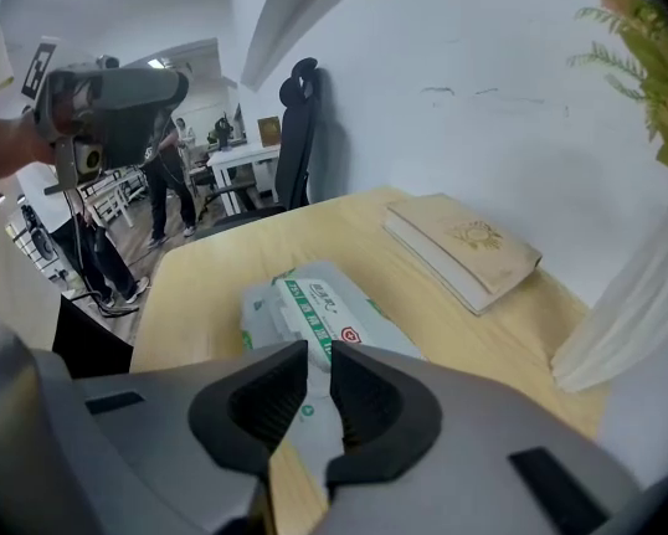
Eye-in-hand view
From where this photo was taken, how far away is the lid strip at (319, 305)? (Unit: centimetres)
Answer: ~17cm
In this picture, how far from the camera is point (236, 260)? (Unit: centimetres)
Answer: ~30cm
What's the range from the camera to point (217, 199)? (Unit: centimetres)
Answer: ~247cm
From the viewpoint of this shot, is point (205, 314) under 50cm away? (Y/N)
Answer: Y
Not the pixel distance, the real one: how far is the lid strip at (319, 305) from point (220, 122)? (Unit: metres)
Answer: ~2.94m
